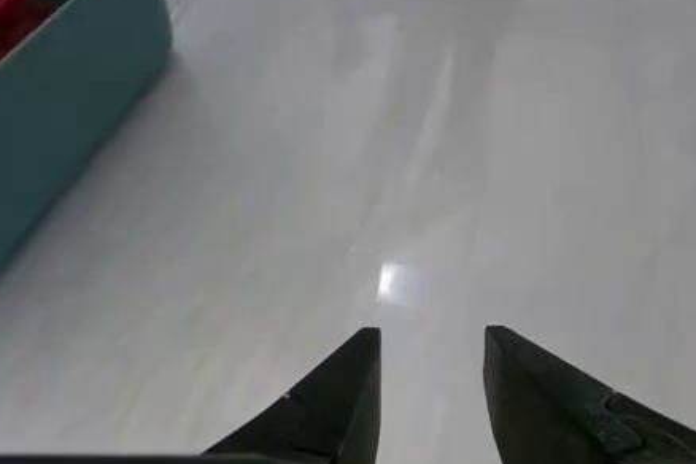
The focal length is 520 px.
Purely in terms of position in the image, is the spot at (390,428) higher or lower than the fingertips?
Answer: Lower.
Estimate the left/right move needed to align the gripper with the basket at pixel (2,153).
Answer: Left: 173 mm.
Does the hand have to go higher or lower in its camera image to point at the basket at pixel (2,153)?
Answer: Up.
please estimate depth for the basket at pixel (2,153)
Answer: 216 mm.
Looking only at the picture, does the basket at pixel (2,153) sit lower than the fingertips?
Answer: No.
